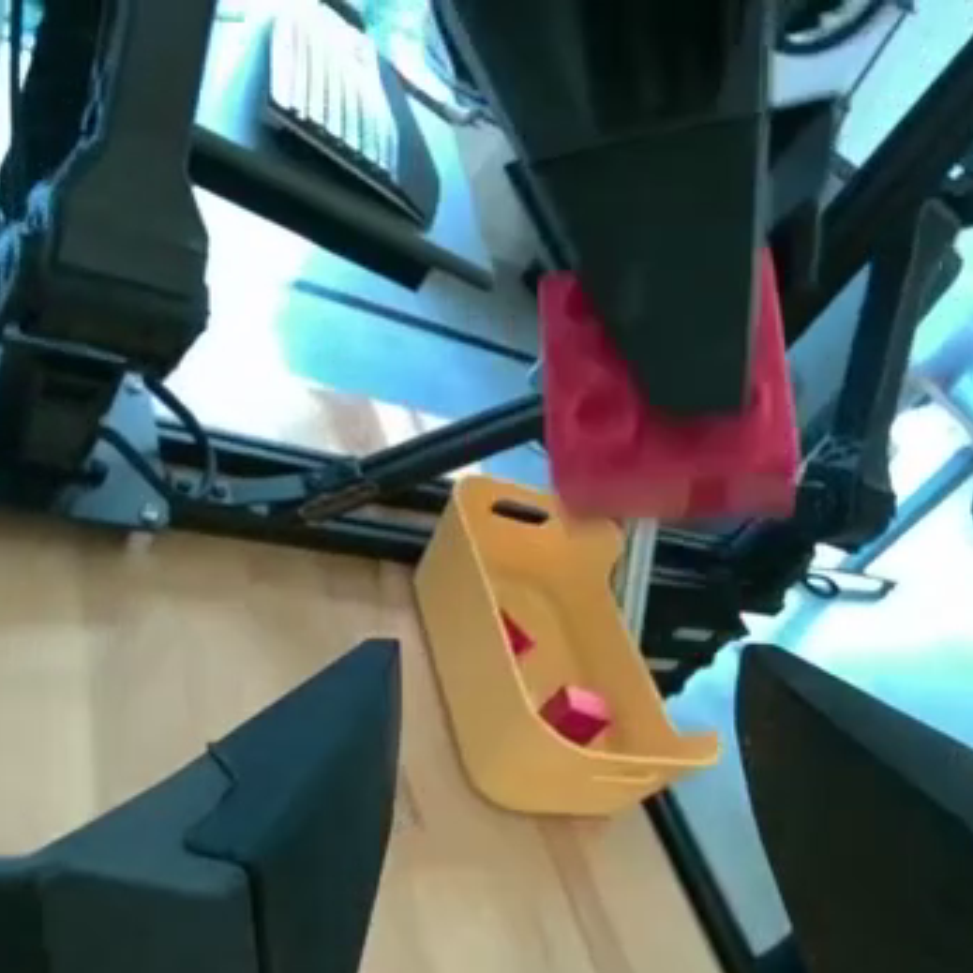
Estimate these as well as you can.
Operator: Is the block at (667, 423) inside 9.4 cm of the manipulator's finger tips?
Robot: yes
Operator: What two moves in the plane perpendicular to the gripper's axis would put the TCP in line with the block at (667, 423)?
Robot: right by 1.7 cm; up by 2.3 cm
